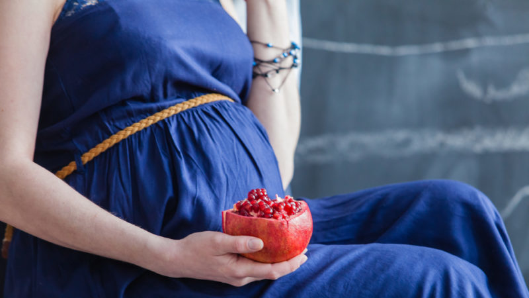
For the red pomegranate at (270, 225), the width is 8.3 cm.
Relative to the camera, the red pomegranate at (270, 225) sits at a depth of 59.7 cm.
